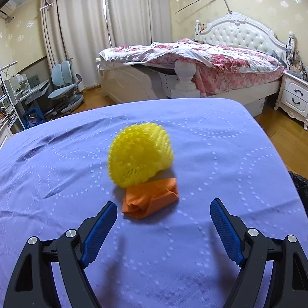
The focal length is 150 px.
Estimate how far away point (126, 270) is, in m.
0.10
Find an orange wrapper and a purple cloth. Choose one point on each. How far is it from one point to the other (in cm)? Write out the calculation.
Orange wrapper: pixel (150, 197), depth ≈ 12.9 cm
Purple cloth: pixel (39, 195), depth ≈ 15.9 cm
Difference across the image ≈ 16.8 cm
Depth difference = 15.9 - 12.9 = 3.0 cm
Straight-line distance = √(difference across the image² + depth difference²) = √(16.8² + 3.0²) = 17.1 cm
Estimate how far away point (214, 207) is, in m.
0.11
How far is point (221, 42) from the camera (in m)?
1.77
